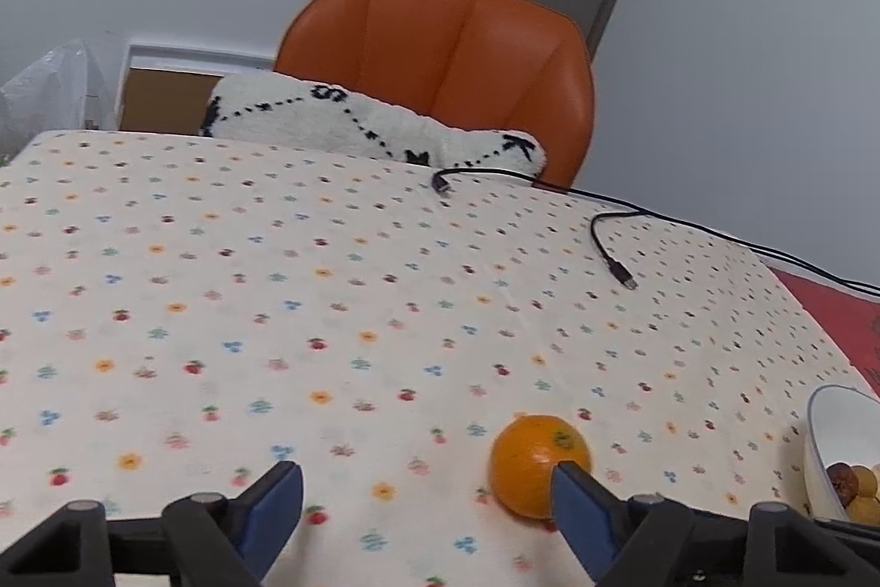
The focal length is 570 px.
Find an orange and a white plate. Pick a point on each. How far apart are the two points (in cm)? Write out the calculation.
Orange: pixel (530, 446), depth ≈ 19.4 cm
White plate: pixel (850, 428), depth ≈ 29.8 cm
Gap across the image ≈ 24.6 cm
Depth gap = 29.8 - 19.4 = 10.4 cm
Straight-line distance = √(gap across the image² + depth gap²) = √(24.6² + 10.4²) = 26.7 cm
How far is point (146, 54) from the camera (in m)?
1.274
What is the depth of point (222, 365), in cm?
21.8
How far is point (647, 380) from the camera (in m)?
0.303
